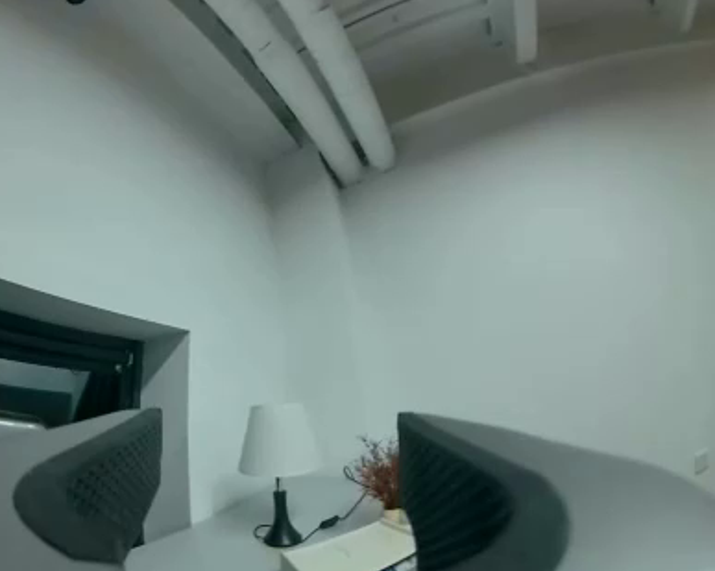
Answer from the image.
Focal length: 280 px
Along the camera's viewing axis, the point at <274, 398> is 1127 millimeters out.
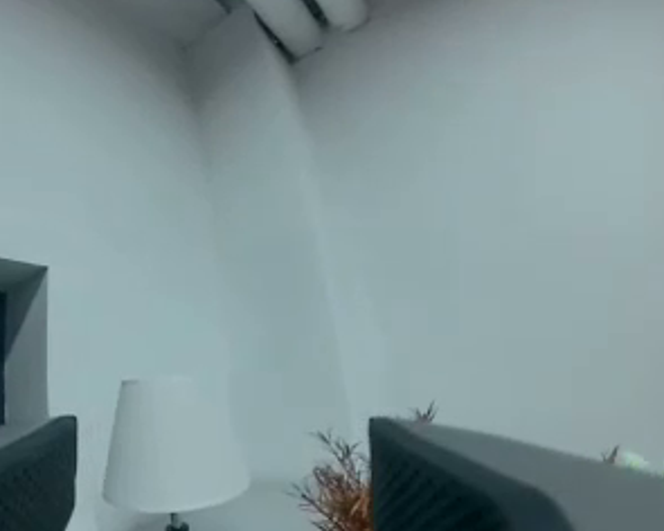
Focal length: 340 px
Along the camera's viewing axis, the point at <383, 466> is 85 millimeters out.
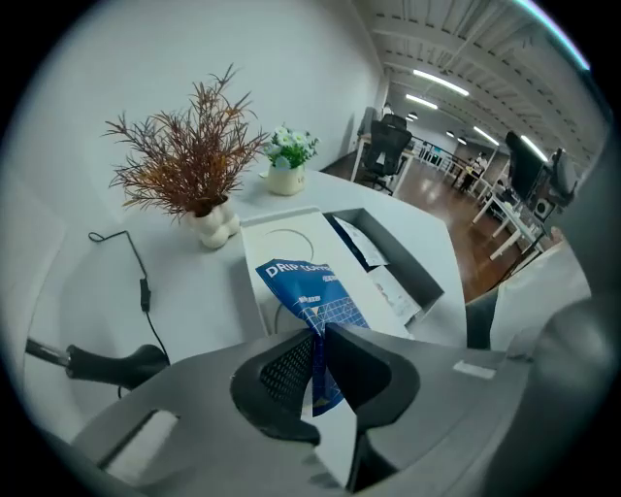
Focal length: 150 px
Along the camera's viewing axis, the point at <354, 177> is 2121 millimeters out.
